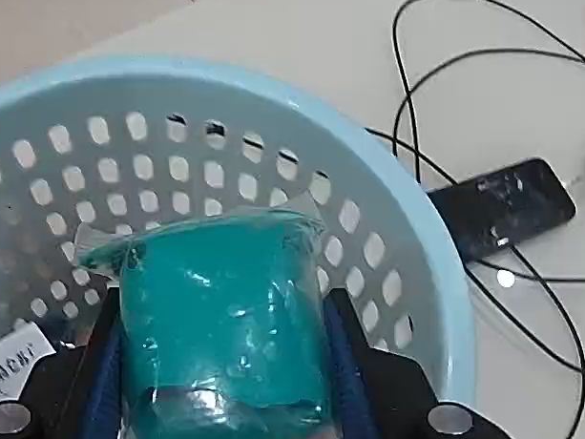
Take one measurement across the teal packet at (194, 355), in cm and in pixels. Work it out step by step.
Real size ≈ 3.5 cm
Endpoints: (123, 365), (326, 339)
Size in the image = √((326 − 123)² + (365 − 339)²) = 205 px
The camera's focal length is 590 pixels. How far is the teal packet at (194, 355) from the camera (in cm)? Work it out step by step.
Distance = focal length × real size / size in the image = 590 × 3.5 / 205 = 10.1 cm
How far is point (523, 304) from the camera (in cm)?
46.3
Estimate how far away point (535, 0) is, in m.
0.718
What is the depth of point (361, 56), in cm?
64.6
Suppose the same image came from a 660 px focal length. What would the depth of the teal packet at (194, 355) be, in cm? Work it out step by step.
Distance = focal length × real size / size in the image = 660 × 3.5 / 205 = 11.3 cm
